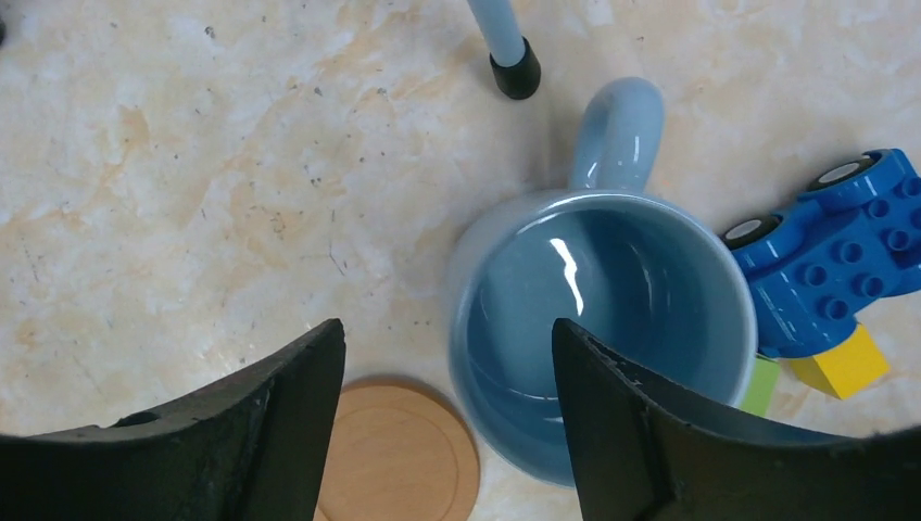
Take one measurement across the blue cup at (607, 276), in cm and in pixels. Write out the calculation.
Real size ≈ 8.3 cm
Opposite edges: (448, 350), (709, 230)
Apparent size = √((709 - 448)² + (350 - 230)²) = 287 px
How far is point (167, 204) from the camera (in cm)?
22.0
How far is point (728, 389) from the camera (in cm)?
14.0
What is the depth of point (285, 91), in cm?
21.6
